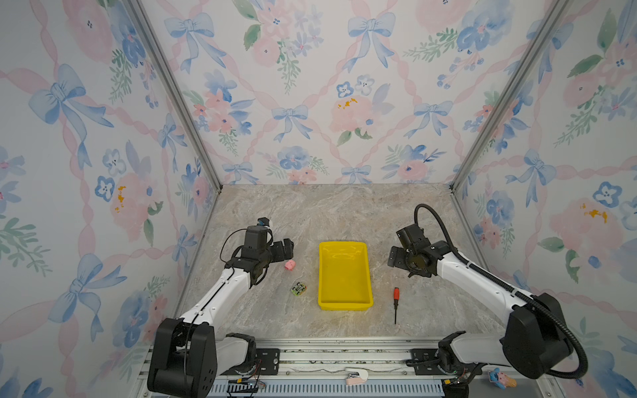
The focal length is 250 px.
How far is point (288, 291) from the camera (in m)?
0.897
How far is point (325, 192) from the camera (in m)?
1.206
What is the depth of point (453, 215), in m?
1.115
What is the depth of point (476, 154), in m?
1.071
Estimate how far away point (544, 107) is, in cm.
78.0
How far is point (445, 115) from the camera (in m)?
0.974
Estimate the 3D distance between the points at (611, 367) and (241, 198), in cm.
129.9
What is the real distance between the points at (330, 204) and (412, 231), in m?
0.519
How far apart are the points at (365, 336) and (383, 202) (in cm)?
59.2
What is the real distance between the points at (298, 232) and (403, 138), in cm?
60.4
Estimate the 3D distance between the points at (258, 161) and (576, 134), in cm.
108.8
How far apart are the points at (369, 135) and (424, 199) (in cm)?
40.8
